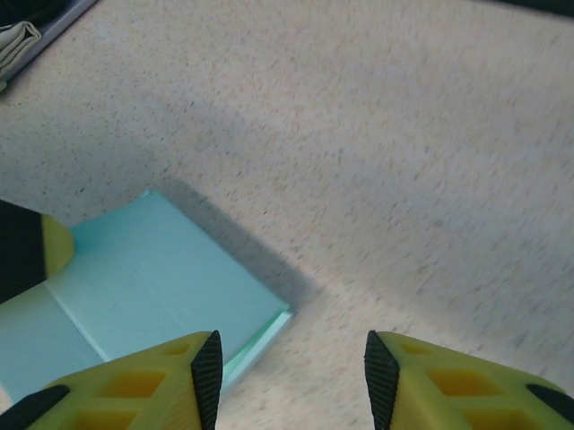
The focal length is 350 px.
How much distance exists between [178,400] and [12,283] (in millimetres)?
160

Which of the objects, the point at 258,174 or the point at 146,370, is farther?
the point at 258,174

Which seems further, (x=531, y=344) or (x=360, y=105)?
(x=360, y=105)

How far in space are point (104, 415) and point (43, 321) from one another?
7.05 inches

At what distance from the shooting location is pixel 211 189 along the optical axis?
0.33m

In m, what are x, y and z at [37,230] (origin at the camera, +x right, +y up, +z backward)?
(-0.133, -0.006, -0.183)

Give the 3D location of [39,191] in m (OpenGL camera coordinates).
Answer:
(-0.251, 0.028, -0.349)

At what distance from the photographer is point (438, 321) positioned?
0.855ft

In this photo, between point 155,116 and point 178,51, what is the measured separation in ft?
0.32

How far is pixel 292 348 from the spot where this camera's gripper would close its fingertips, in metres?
0.18

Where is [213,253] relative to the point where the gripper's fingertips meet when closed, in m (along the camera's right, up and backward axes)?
(-0.056, 0.009, -0.163)

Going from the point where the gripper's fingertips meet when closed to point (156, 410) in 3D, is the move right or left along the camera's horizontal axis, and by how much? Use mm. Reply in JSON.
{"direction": "left", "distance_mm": 22}

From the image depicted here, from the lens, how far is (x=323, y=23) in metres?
0.41

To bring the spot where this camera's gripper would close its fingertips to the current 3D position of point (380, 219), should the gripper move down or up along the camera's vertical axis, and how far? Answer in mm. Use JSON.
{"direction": "up", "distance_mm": 33}

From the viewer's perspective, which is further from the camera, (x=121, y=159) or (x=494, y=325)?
(x=121, y=159)

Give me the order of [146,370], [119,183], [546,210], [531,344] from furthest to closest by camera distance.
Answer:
[119,183]
[546,210]
[531,344]
[146,370]

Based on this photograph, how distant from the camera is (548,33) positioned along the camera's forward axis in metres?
0.36

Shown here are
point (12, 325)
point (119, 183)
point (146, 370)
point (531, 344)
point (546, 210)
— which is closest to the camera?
point (146, 370)

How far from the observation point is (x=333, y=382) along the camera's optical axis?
25.1 centimetres

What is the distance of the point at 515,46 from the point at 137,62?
0.42 meters

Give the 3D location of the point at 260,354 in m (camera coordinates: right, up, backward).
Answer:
(-0.021, -0.101, -0.261)

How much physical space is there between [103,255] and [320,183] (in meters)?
0.18

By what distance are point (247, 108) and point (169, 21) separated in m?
0.19

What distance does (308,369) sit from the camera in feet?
0.84

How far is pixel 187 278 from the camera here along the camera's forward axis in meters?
0.23

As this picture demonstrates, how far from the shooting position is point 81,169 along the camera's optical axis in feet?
1.17

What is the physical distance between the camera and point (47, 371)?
18.2cm
